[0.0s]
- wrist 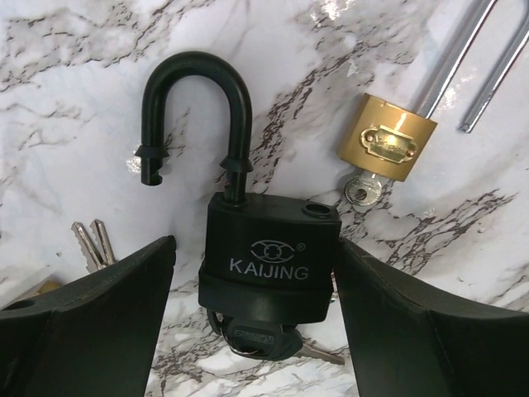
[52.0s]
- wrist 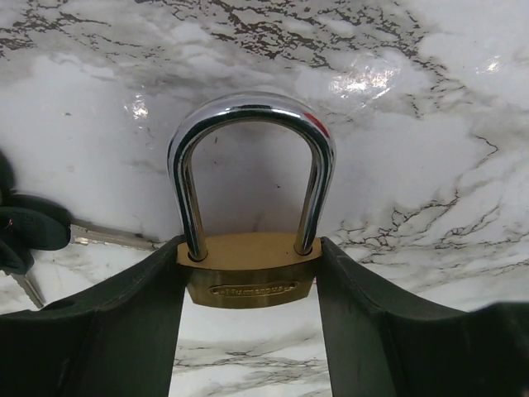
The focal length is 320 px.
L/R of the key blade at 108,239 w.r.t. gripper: left
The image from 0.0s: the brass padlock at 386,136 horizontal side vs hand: right
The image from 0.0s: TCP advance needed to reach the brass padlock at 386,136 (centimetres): 1.5
